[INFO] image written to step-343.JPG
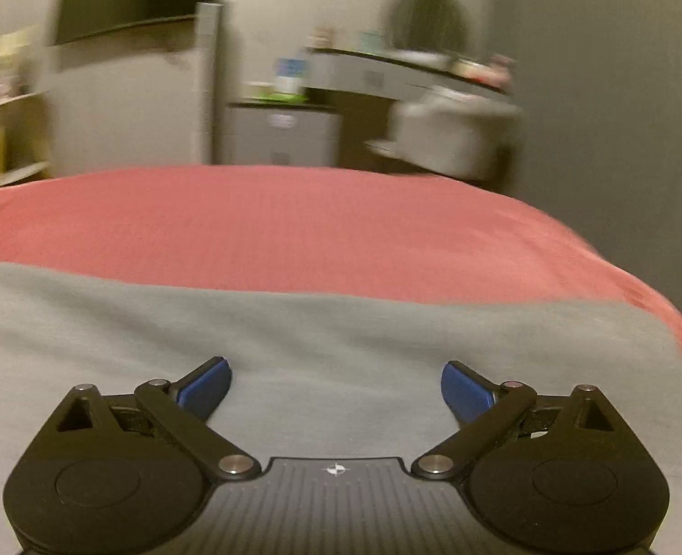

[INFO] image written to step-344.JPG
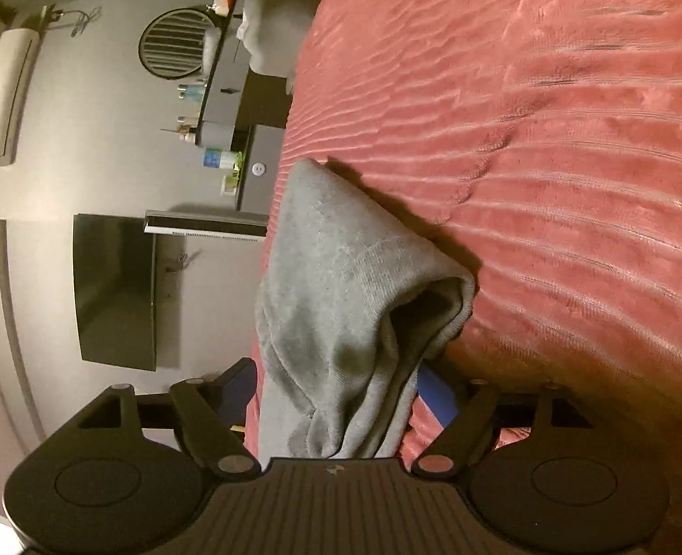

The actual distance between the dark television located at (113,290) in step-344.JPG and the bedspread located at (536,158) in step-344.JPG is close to 232 cm.
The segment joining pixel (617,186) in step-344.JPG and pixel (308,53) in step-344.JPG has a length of 63 cm.
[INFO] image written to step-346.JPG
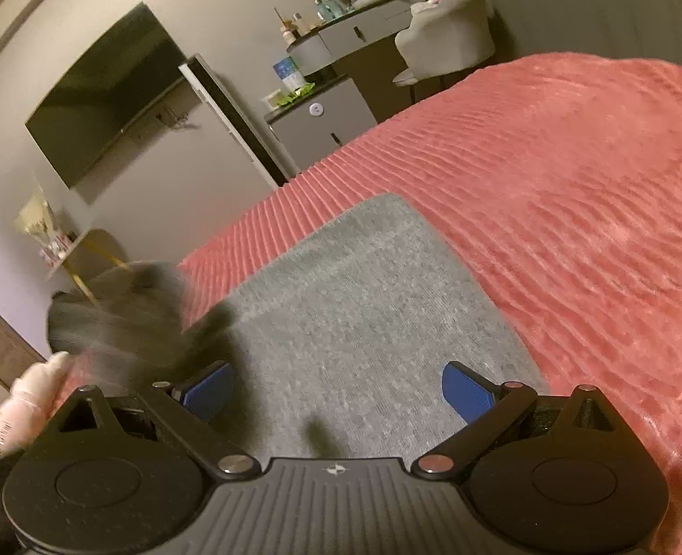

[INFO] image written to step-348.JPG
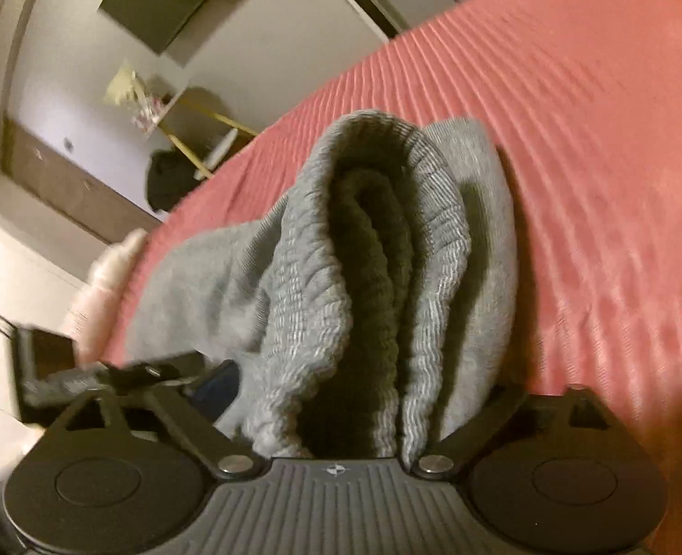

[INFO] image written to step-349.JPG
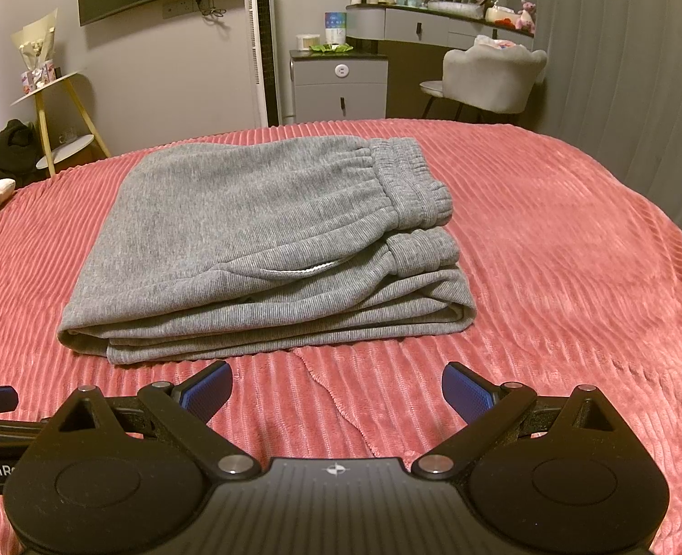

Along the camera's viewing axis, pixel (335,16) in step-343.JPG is 139 cm out.
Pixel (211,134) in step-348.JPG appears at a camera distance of 201 cm.
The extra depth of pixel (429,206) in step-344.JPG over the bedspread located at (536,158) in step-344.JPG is 8 cm.
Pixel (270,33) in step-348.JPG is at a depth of 148 cm.
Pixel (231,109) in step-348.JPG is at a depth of 188 cm.
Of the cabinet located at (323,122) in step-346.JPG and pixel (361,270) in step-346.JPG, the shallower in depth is pixel (361,270) in step-346.JPG.
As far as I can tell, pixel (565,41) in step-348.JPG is 23 cm from the camera.
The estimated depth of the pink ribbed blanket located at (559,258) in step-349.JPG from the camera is 35 cm.
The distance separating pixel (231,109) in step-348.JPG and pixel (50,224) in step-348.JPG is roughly 243 cm.
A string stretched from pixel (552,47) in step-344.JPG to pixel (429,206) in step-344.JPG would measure 12 cm.
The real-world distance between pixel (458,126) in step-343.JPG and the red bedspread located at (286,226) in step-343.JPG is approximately 109 cm.
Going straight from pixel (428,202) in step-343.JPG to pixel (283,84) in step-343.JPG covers 143 cm.
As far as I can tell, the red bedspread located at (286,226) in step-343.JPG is 29 cm from the camera.
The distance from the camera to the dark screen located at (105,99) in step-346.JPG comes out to 141 cm.
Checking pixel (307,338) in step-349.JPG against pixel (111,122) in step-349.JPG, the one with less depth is pixel (307,338) in step-349.JPG.
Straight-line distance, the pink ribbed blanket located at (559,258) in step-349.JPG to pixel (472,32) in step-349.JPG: 153 cm.
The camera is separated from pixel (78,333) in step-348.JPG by 60 cm.
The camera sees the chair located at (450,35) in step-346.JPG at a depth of 108 cm.
